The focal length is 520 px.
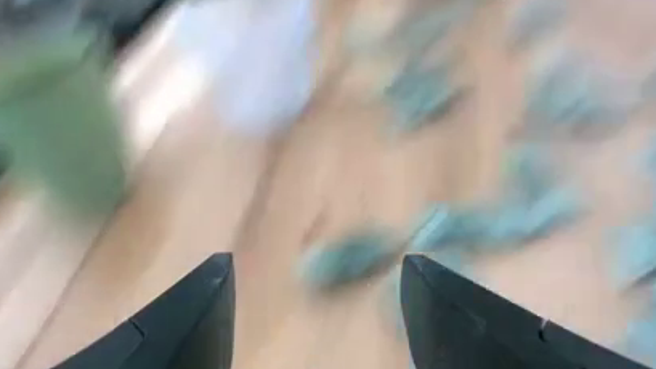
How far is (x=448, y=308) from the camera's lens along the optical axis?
8.5 cm

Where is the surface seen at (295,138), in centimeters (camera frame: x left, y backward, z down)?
(2.0, -31.7, -2.8)

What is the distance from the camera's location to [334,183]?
0.28 m

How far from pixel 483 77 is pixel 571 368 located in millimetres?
284

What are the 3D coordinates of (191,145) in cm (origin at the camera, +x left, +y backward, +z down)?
(8.9, -33.1, -2.6)

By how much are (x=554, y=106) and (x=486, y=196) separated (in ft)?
0.25

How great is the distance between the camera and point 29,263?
27.6 cm

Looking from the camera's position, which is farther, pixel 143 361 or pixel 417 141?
pixel 417 141

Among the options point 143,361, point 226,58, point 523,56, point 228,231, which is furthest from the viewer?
point 226,58

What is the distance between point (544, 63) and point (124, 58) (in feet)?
1.11

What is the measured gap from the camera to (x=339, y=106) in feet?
1.09

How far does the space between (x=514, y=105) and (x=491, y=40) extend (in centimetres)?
7.4

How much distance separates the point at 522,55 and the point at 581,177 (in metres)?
0.11

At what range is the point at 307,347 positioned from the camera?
0.699 ft

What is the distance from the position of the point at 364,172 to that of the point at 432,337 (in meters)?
0.20

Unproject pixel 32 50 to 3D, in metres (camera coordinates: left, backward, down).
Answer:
(0.199, -0.331, -0.091)

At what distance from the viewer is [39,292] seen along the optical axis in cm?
26.0

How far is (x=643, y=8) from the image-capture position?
352mm

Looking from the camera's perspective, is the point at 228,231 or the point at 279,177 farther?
the point at 279,177

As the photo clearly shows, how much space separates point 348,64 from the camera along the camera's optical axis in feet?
1.20

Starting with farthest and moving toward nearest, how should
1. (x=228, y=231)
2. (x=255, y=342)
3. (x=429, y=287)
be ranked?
(x=228, y=231) > (x=255, y=342) > (x=429, y=287)

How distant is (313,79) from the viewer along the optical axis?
36.2cm

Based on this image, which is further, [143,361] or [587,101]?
[587,101]
